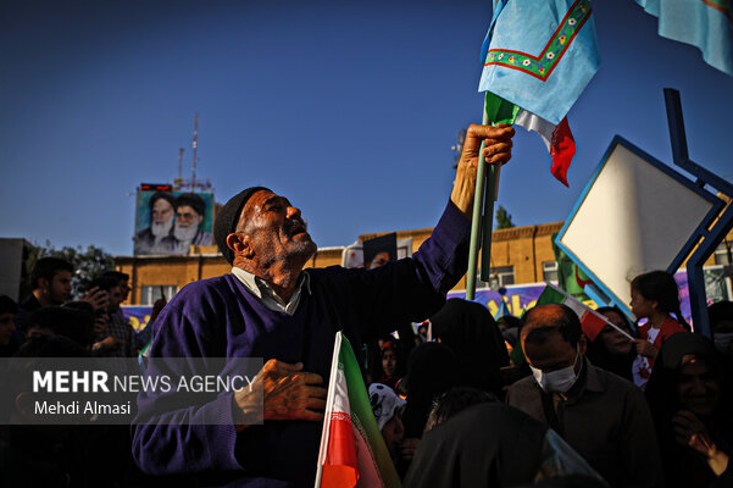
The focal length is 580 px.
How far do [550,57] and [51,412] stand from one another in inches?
121

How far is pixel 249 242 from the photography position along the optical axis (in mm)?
2445

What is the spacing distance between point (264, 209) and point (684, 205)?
152 inches

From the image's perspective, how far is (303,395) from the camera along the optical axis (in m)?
2.04

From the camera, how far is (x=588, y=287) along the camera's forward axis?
6.66m

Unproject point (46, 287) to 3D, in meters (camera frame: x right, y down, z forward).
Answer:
(-2.78, 0.38, 5.08)

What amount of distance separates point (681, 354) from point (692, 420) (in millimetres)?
405

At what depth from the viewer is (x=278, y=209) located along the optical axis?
2489 mm

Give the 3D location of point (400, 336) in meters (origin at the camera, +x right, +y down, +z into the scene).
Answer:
(0.39, 1.04, 6.60)

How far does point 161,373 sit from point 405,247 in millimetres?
8154

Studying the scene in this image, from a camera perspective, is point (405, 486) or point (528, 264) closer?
point (405, 486)

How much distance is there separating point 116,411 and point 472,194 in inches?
122

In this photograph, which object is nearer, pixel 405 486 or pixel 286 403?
pixel 405 486

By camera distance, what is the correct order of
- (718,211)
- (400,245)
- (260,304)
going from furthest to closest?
(400,245), (718,211), (260,304)

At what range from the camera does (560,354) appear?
11.1ft

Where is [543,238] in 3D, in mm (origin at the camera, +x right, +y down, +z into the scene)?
(11088, -345, 36419)

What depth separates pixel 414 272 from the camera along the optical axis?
8.08ft

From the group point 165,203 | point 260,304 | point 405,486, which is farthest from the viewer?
point 165,203

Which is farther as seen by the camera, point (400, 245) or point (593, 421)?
point (400, 245)

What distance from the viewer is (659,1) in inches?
76.6

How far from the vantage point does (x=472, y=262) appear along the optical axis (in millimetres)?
2345

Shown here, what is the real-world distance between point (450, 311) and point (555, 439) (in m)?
3.61

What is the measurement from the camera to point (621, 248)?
5498 millimetres
